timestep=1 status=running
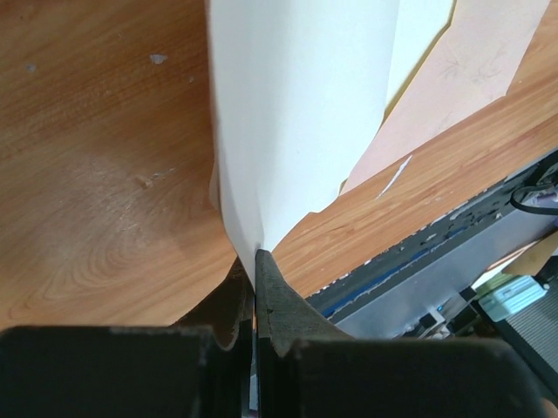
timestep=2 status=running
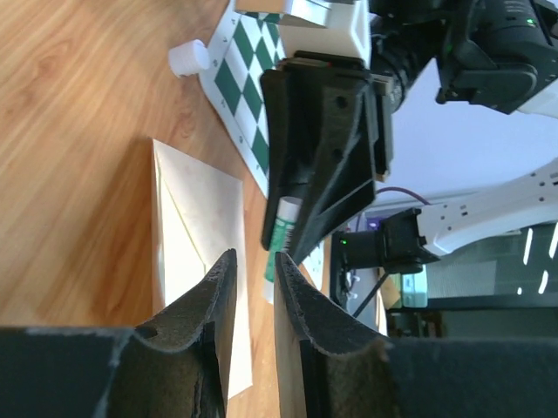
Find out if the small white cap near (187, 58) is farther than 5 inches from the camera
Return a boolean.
True
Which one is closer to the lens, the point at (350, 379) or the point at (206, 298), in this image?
Out of the point at (350, 379) and the point at (206, 298), closest to the camera is the point at (350, 379).
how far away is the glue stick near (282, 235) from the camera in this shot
The range from the camera to the glue stick near (282, 235) is 10.1 inches.
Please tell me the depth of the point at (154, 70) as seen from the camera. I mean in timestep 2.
Looking through the camera, the point at (154, 70) is about 8.9 inches away.
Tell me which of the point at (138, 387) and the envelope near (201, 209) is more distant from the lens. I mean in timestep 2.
Comparing the envelope near (201, 209) and the point at (138, 387), the more distant object is the envelope near (201, 209).
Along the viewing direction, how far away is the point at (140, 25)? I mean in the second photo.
From the lens, the point at (140, 25) is about 8.6 inches away.
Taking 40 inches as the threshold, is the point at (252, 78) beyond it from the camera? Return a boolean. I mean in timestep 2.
False
